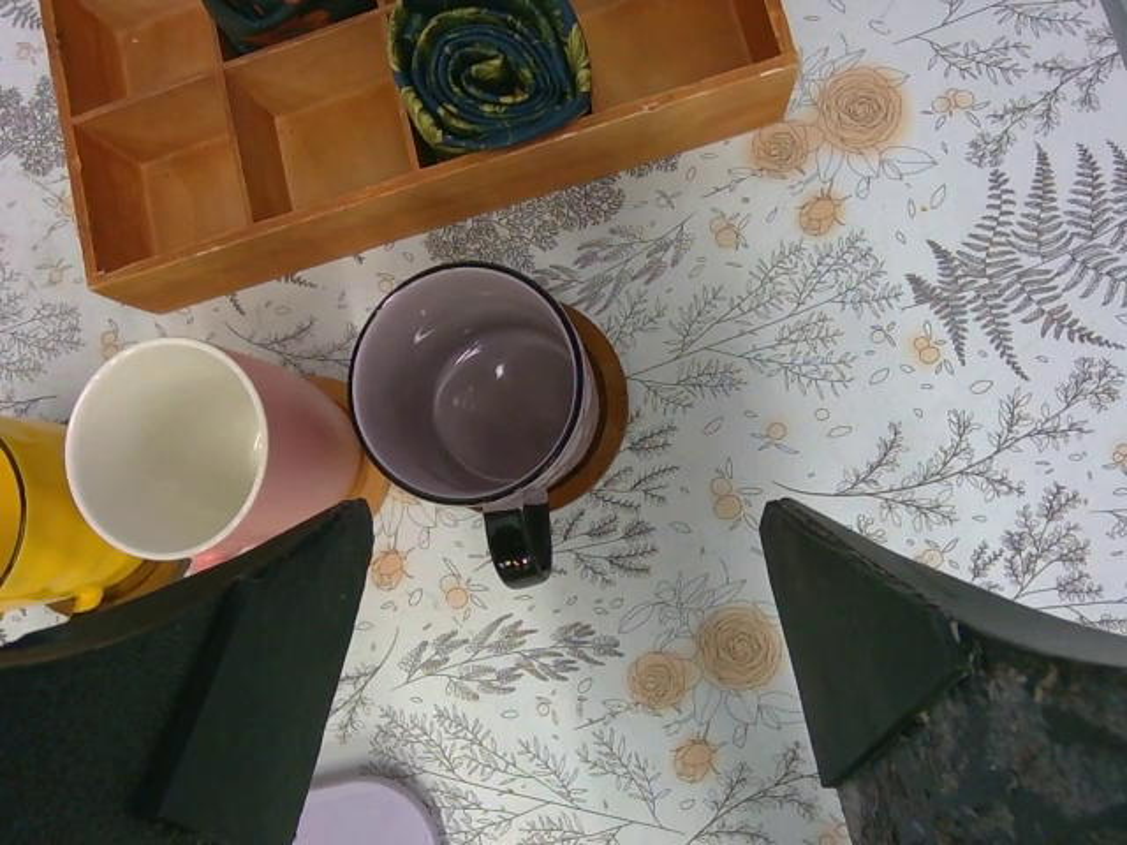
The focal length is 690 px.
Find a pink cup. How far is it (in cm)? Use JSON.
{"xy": [178, 449], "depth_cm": 30.1}
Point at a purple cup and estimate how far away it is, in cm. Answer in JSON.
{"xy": [472, 386], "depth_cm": 33.5}
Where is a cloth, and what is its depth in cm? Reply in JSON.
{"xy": [493, 80], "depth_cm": 32.2}
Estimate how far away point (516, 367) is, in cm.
33.2
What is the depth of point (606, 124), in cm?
30.0
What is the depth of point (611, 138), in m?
0.312
